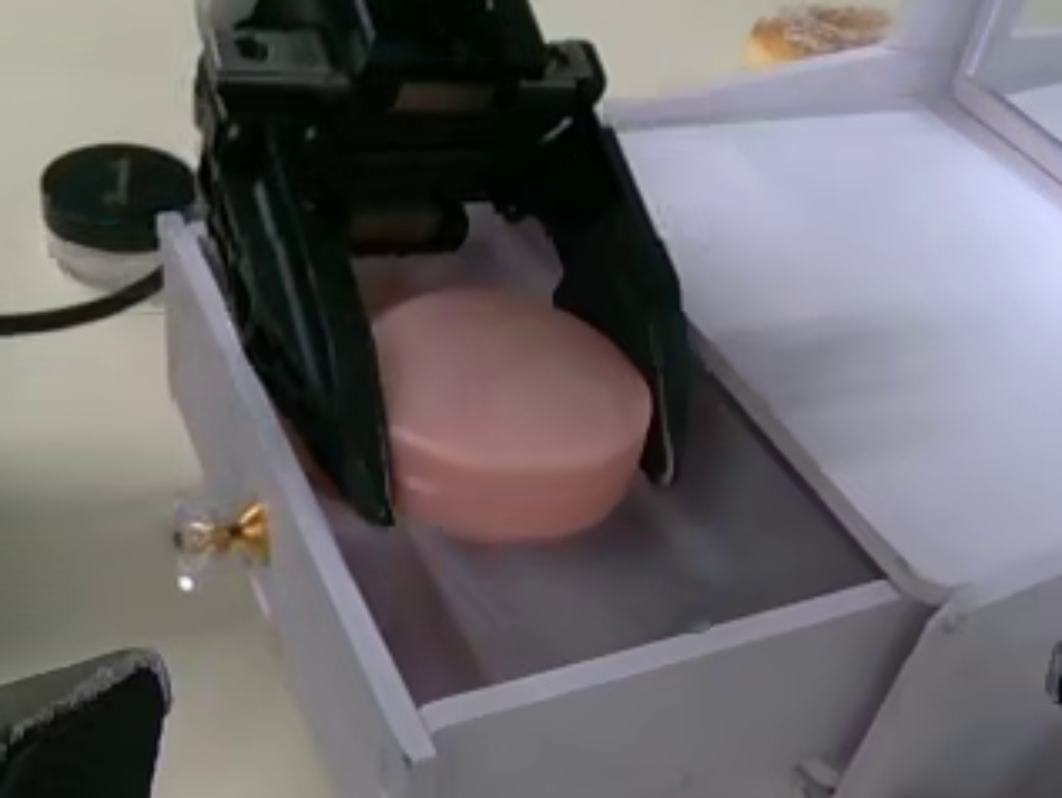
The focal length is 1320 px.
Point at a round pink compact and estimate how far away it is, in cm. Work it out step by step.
Position in the image: (520, 414)
Edge pixels: (390, 415), (651, 415)
Span in the image = 651 - 390 = 261 px
True span ≈ 4.8 cm
Depth = focal length · true span / span in the image = 1320 · 4.8 / 261 = 24.3 cm
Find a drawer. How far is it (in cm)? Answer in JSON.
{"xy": [507, 699], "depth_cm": 19.0}
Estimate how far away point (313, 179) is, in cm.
23.4
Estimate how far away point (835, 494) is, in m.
0.231
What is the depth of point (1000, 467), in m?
0.240
